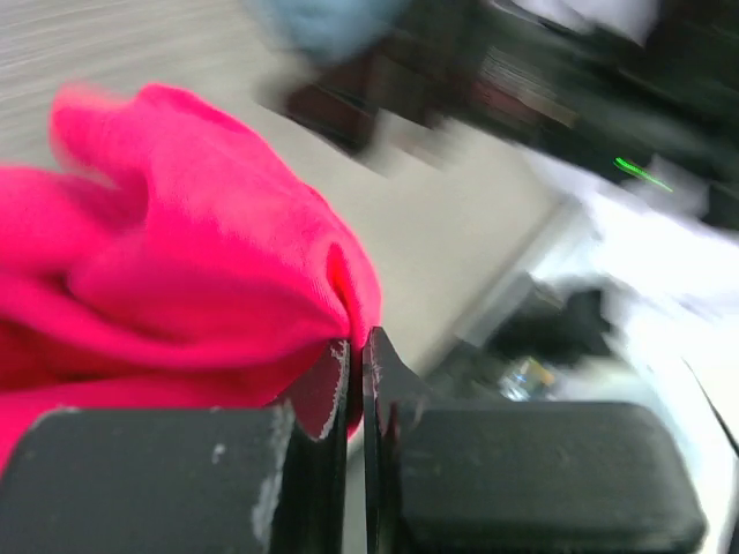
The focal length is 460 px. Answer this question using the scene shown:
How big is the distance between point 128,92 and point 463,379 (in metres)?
0.427

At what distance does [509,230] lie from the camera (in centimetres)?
62.0

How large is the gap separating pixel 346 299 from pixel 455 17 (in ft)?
0.467

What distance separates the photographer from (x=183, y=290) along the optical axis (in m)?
0.155

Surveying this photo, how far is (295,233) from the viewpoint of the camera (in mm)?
138

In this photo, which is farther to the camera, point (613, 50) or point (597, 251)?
point (597, 251)

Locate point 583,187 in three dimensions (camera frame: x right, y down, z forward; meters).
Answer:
(0.339, -0.146, 0.718)

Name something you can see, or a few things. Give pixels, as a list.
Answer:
- cloth (173, 266)

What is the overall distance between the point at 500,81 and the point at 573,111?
0.036m

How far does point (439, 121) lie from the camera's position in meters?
0.230

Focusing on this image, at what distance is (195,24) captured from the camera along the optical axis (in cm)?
42.1

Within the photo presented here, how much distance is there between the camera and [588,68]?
0.663 ft

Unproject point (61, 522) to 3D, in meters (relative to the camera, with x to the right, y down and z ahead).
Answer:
(-0.020, 0.016, 0.029)

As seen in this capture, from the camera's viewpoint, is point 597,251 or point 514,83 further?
point 597,251

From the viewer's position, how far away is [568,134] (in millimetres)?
213

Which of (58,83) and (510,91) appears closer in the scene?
(510,91)

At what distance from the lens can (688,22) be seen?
16.0cm

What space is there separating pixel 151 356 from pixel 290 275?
0.239 ft
